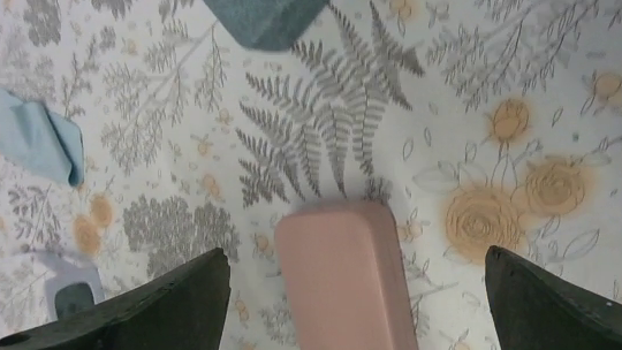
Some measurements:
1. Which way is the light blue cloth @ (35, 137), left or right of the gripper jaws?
Left
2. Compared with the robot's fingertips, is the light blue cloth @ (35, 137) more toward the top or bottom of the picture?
Top
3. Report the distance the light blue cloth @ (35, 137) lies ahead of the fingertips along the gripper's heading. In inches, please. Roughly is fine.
9 in
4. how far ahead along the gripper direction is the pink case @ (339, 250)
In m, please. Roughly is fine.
0.06 m
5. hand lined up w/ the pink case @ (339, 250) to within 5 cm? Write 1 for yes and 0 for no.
0
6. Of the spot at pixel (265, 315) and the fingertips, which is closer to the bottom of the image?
The spot at pixel (265, 315)
